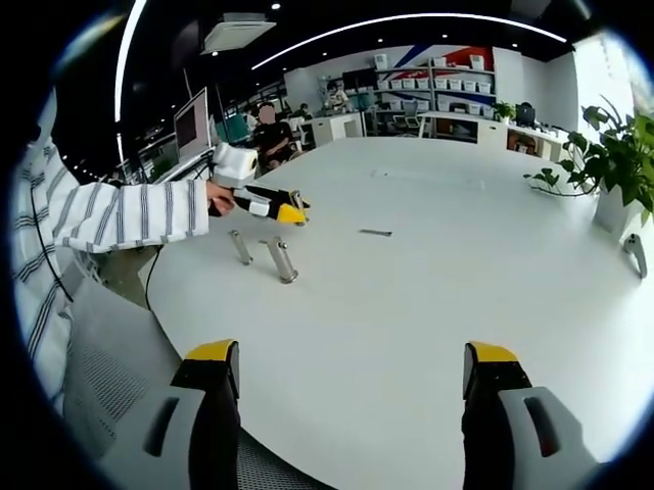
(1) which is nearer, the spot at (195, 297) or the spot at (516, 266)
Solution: spot at (516, 266)
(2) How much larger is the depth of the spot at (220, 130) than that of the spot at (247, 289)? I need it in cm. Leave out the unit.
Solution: 128.9
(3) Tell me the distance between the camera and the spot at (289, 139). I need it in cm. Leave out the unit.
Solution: 229.0
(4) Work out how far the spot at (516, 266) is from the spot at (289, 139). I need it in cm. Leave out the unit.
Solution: 260.1
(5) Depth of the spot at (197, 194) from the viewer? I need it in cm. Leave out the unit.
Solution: 29.6
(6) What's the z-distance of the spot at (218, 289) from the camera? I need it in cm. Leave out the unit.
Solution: 29.6
